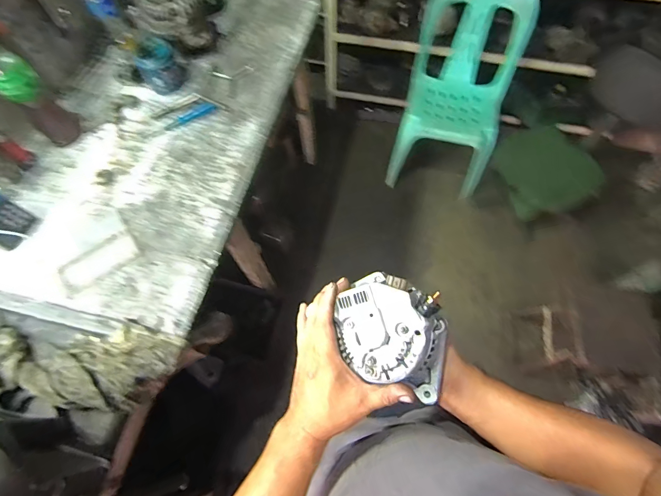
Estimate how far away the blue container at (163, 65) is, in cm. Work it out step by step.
Edges: (143, 39), (174, 91)
True size across the view ≈ 15.8 cm
Size in the image = √((174 − 143)² + (91 − 39)²) = 61 px
Focal length ≈ 360 px
Distance from the camera = focal length × true size / size in the image = 360 × 15.8 / 61 = 93.2 cm
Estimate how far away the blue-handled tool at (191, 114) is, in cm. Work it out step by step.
Edges: (164, 128), (216, 106)
True size across the view ≈ 14.6 cm
Size in the image = √((216 − 164)² + (128 − 106)²) = 56 px
Distance from the camera = focal length × true size / size in the image = 360 × 14.6 / 56 = 93.9 cm
